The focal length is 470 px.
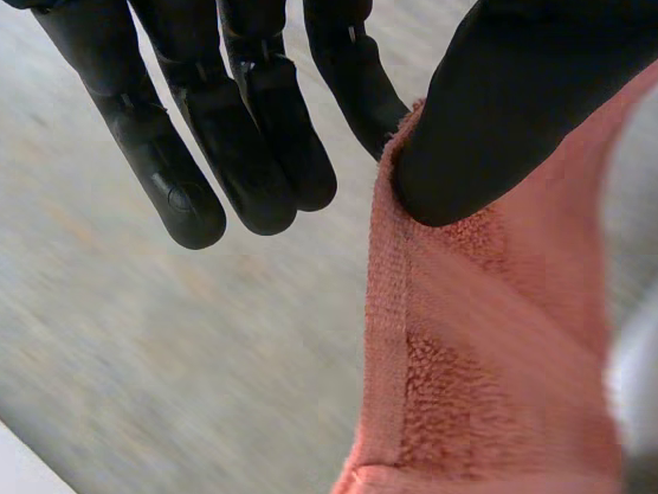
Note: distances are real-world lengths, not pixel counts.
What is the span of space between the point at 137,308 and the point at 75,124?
0.26m

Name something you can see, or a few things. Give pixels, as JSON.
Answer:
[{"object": "towel", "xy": [471, 354]}]

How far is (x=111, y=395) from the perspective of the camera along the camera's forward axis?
21.29 inches

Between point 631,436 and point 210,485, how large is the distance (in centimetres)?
43.0

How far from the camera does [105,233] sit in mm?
570

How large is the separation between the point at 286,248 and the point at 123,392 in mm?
256

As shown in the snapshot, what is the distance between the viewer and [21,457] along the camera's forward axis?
1.707 ft

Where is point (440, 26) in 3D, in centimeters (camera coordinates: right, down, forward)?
(14.7, -29.0, 60.6)

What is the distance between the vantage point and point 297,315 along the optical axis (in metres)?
0.55

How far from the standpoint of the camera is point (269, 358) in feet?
1.79

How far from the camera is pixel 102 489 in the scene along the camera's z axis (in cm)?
52.5

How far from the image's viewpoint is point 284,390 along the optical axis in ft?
1.77

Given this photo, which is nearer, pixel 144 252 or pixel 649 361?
pixel 649 361

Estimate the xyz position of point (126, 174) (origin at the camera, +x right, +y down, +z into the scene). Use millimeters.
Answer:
(-258, -92, 581)

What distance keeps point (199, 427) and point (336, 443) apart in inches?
6.26

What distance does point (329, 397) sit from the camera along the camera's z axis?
21.16 inches

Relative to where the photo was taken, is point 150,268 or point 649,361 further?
point 150,268
